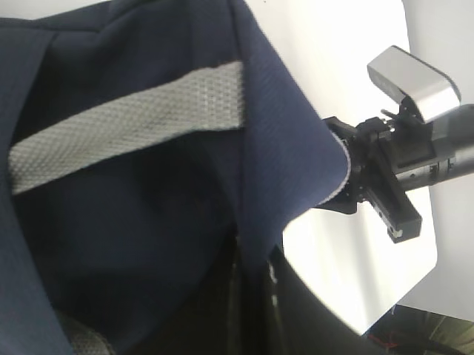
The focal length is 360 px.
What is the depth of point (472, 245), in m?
0.722
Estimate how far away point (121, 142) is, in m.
0.100
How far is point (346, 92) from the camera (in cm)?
55.8
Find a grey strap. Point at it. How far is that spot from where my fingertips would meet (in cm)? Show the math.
Where the fingertips would meet: at (245, 272), depth ≈ 12.0 cm
Grey strap: at (204, 100), depth ≈ 9.5 cm
Forward = object depth - fingertip depth = 9.5 - 12.0 = -2.5 cm
Right of the fingertips ≈ -1.1 cm
Down from the fingertips ≈ -5.2 cm
Straight-line distance = √(forward² + right² + down²) = √((-2.5)² + (-1.1)² + (-5.2)²) = 5.9 cm
